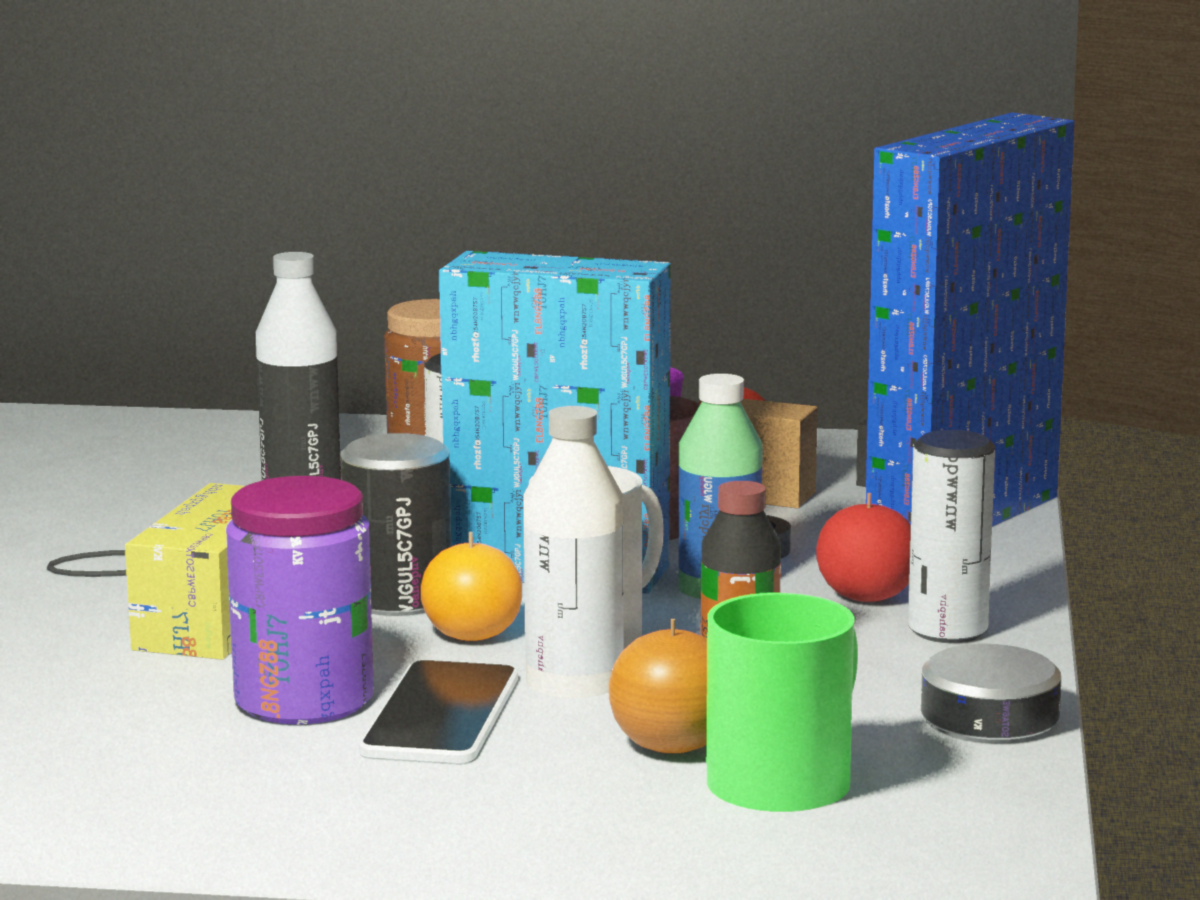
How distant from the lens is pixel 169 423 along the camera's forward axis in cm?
236.9

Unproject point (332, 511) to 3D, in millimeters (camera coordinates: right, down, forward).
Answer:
(-162, 37, 1704)

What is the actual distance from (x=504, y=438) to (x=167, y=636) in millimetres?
275

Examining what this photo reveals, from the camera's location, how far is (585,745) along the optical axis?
5.588 feet

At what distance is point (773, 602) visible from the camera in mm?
1658

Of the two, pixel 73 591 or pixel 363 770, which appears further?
pixel 73 591

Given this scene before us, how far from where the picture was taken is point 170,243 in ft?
8.23

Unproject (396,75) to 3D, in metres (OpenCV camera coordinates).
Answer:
(-0.176, -0.324, 2.440)

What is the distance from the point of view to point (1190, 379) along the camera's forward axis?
4.67 m

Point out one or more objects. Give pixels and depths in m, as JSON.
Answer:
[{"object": "can", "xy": [401, 512], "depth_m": 1.895}]

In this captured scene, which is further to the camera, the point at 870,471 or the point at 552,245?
the point at 552,245

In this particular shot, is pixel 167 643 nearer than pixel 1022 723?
No

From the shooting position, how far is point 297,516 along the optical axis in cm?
169.6

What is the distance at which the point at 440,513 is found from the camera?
1913mm

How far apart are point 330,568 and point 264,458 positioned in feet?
1.48

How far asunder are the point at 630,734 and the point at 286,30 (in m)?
0.97

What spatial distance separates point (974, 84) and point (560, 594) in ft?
2.67

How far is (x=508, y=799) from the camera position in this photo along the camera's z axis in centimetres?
162.7
